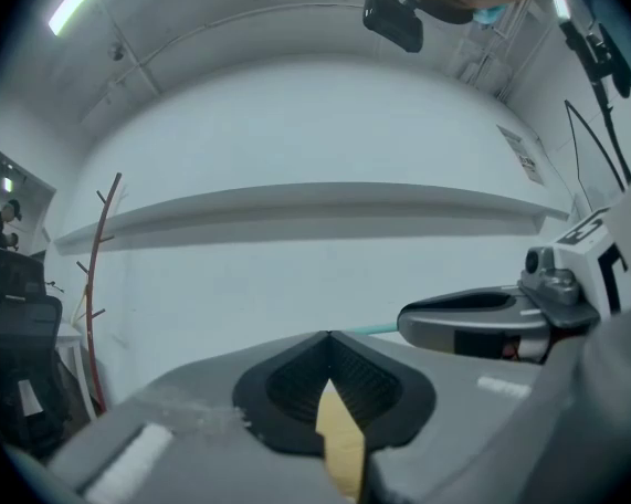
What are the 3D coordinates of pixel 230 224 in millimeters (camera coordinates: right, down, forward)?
(-365, -113, 667)

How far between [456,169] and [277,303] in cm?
91.8

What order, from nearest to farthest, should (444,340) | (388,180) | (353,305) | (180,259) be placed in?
(444,340) → (388,180) → (353,305) → (180,259)

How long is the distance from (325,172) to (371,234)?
297 mm

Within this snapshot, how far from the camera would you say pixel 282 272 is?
0.617 meters

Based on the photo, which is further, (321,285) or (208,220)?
(208,220)

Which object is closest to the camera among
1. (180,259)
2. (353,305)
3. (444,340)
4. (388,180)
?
(444,340)

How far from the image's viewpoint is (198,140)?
62.6 centimetres

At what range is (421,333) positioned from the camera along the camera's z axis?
10.7 centimetres

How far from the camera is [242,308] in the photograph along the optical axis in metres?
0.592

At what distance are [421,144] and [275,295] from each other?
869mm

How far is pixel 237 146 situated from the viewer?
592 mm

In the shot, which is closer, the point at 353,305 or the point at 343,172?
the point at 343,172

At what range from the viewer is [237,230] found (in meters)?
0.661

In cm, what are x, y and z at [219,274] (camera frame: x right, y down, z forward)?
(-38.7, 9.4, 62.2)

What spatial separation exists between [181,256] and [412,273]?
0.991 m

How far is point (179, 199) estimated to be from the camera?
54.9cm

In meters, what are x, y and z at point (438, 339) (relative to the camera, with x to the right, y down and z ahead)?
(0.086, 0.063, 0.094)

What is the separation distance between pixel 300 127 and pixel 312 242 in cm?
49.3

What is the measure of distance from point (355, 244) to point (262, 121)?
27.65 inches

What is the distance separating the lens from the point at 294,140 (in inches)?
22.85

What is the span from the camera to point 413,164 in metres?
0.536
